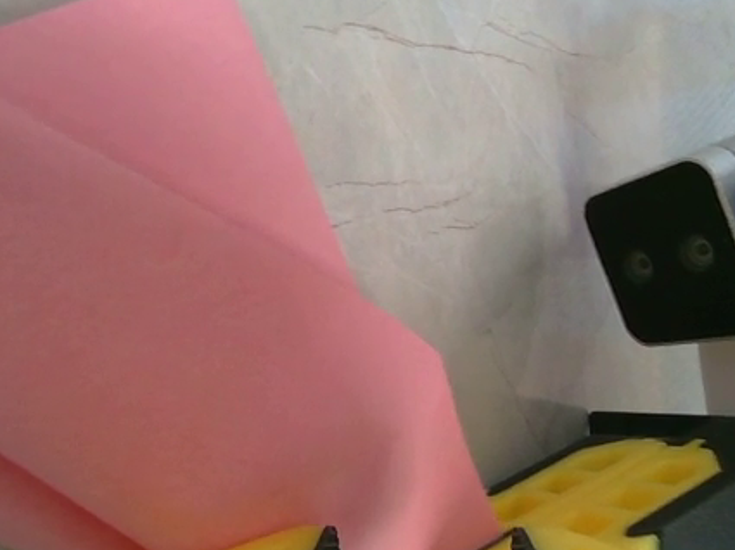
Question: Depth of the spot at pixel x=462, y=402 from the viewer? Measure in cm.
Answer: 14.2 centimeters

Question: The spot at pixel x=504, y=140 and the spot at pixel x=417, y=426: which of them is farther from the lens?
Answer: The spot at pixel x=504, y=140

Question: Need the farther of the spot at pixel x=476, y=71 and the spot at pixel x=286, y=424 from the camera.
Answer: The spot at pixel x=476, y=71

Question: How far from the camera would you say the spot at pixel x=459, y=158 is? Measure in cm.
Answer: 14.1 centimeters

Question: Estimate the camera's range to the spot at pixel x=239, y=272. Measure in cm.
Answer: 9.4 centimeters

